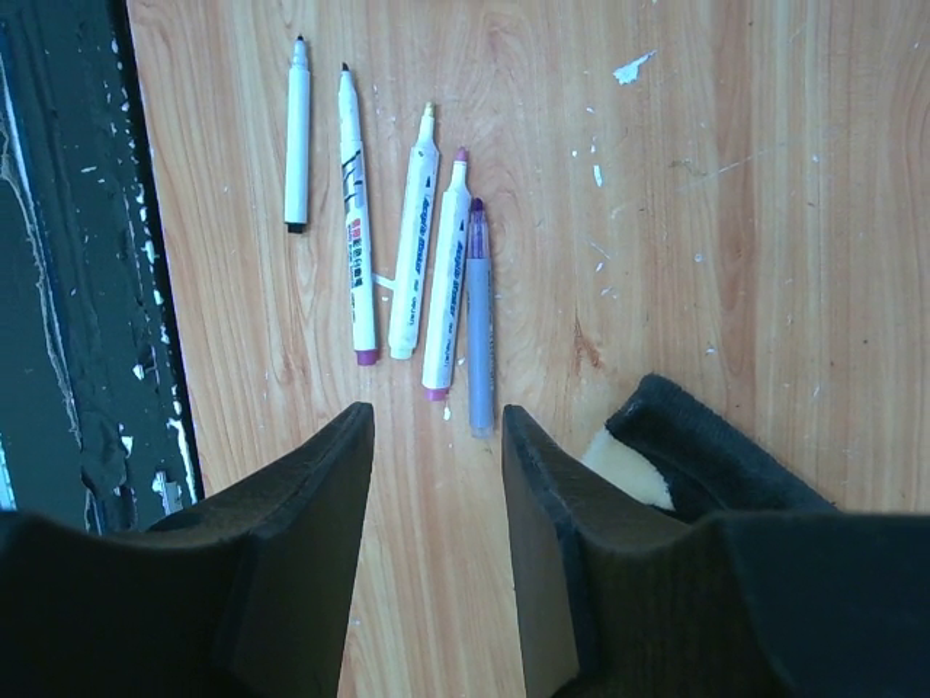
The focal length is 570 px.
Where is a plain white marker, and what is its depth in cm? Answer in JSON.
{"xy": [298, 76], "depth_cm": 24.7}
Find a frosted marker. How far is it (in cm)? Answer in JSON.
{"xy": [425, 156], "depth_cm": 23.9}
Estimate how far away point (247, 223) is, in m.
0.27
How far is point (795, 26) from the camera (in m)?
0.21
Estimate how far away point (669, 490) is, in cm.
24.4
